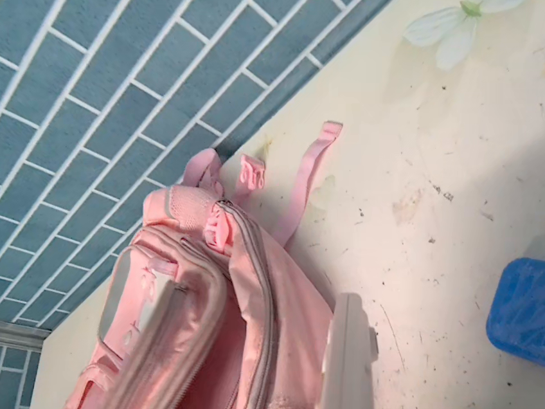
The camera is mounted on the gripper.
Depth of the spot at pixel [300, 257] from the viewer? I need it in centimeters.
roughly 39.9 centimeters
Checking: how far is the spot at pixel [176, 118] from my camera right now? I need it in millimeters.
roughly 585 millimeters
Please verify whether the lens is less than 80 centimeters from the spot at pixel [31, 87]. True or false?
true
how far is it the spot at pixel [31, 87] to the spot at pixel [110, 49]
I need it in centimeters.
roughly 10.2 centimeters
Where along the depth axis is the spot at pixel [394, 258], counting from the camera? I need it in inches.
roughly 12.3 inches
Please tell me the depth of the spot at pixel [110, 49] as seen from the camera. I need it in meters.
roughly 0.518 meters
